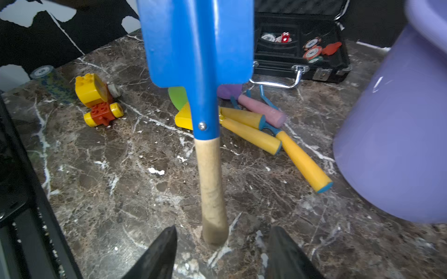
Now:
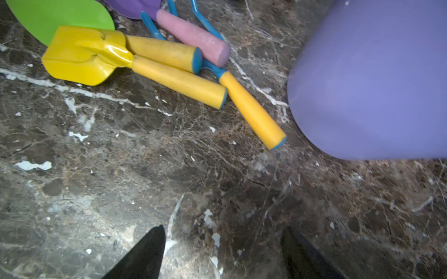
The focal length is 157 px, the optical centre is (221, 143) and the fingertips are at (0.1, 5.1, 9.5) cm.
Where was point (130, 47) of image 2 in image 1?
[222, 113]
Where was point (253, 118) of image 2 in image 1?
[302, 164]
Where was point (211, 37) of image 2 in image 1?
[273, 109]
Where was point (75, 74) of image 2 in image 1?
[188, 125]
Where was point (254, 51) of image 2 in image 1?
[303, 120]
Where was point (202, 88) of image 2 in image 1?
[264, 139]
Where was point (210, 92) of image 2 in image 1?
[269, 142]
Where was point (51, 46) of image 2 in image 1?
[181, 110]
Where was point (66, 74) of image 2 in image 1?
[184, 124]
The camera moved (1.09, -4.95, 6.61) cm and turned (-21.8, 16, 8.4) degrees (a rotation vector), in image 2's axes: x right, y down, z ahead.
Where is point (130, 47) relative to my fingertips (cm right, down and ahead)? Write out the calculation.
Same point in image 1: (222, 113)
Lens distortion: small
Without the rotation = (222, 113) rotated by (21.8, -16, -8.4) degrees = (162, 43)
Shift in x = 162 − 130 = 32 px
Pixels from centre = 162 − 221 = -59 px
Depth = (focal length × move right − pixels from centre × move ahead) / shift = (157 × 1.09 − (-59) × 6.61) / 32 = (171.13 − (-389.99)) / 32 = 561.12 / 32 = 17.5 cm
Right of the camera ≈ -10.2 cm
Down from the camera ≈ -10.0 cm
Offset = (right, down, depth) − fingertips = (-10.2, -10.0, 17.5) − (0.1, 5.1, 9.5) = (-10.3, -15.1, 8.0) cm
Would the fingertips close on that exact spot? no
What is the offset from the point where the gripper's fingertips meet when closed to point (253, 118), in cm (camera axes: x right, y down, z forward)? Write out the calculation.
Same point in image 1: (302, 164)
Lens distortion: small, but non-square pixels can throw off triangulation
Estimated depth ≈ 17.9 cm
Right of the camera ≈ 3.7 cm
Down from the camera ≈ -2.7 cm
Offset = (right, down, depth) − fingertips = (3.7, -2.7, 17.9) − (0.1, 5.1, 9.5) = (3.6, -7.8, 8.4) cm
Would the fingertips close on that exact spot? no
